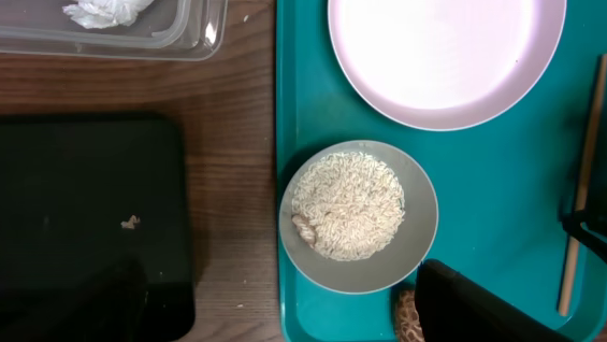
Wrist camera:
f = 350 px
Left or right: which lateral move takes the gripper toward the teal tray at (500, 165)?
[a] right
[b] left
a
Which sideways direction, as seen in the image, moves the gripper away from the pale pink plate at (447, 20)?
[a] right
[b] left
b
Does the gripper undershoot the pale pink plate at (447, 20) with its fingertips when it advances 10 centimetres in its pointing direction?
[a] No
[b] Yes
b
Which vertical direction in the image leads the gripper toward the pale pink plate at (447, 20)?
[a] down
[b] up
b
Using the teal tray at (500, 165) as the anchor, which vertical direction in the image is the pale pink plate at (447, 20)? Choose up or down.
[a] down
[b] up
b
